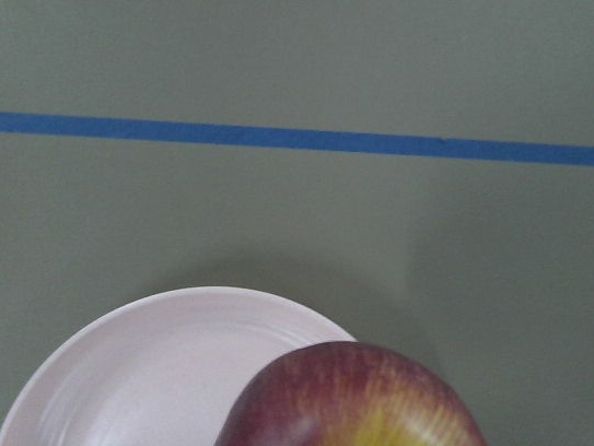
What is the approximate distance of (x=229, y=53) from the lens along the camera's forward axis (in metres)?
0.266

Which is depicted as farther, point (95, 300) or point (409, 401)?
point (95, 300)

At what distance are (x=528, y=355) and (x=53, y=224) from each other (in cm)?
25.6

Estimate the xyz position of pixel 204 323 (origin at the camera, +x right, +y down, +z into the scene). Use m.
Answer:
(-0.045, 0.049, 0.249)

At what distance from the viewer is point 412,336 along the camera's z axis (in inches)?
10.33

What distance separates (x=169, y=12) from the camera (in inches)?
10.50

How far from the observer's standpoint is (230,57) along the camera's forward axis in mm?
266

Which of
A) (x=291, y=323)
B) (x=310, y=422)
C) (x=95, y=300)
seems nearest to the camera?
(x=310, y=422)

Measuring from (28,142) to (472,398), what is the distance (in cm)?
26.5

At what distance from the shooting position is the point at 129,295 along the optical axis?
263 mm

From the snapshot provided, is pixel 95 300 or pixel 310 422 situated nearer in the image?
pixel 310 422

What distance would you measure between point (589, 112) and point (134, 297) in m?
0.259

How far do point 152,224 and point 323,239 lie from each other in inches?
3.49

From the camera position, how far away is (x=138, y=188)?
0.869 ft

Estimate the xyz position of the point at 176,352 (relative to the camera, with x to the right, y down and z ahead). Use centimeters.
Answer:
(-5.9, 6.4, 25.1)

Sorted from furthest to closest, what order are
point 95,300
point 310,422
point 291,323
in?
point 95,300 → point 291,323 → point 310,422

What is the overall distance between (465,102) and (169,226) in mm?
168

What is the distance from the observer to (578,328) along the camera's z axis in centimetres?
26.3

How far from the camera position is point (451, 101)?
267mm

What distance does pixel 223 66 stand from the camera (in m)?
0.266

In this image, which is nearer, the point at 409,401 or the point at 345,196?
the point at 409,401

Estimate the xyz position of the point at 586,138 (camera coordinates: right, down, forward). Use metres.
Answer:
(0.154, -0.045, 0.267)

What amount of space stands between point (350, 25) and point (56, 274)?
0.657 feet
